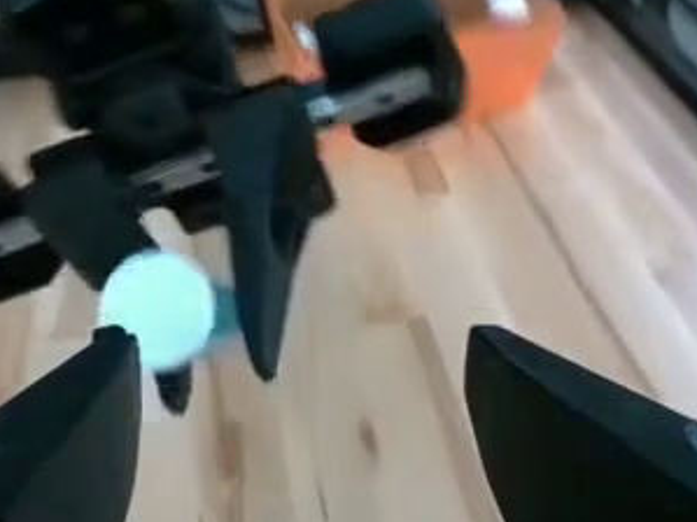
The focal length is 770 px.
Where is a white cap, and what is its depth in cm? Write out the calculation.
Position in the image: (157, 301)
Endpoints: (118, 265), (201, 348)
Size in the image = sqrt((201 - 118)^2 + (348 - 265)^2) = 117 px
Real size ≈ 2.6 cm
Depth = focal length * real size / size in the image = 770 * 2.6 / 117 = 17.1 cm
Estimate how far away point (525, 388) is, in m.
0.088
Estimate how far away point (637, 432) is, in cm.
7.3
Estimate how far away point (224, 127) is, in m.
0.222
